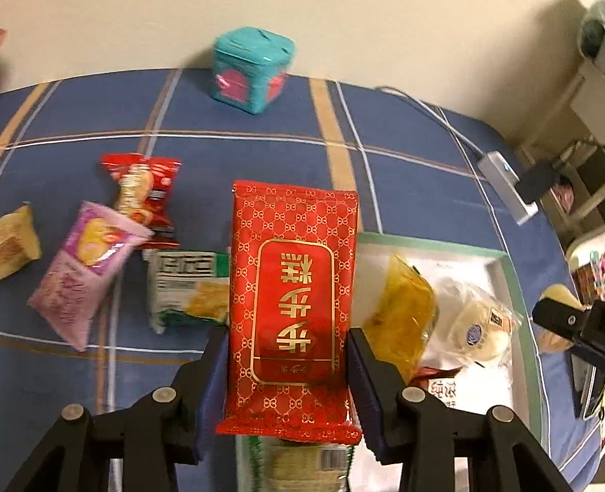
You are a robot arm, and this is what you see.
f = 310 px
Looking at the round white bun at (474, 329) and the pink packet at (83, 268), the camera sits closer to the pink packet.
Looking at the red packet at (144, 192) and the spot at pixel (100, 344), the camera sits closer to the spot at pixel (100, 344).
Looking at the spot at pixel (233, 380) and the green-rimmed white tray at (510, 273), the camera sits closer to the spot at pixel (233, 380).
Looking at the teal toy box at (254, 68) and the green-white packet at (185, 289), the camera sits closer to the green-white packet.
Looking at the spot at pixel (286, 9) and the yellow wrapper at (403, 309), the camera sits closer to the yellow wrapper at (403, 309).
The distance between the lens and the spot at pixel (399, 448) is 2.5 in.
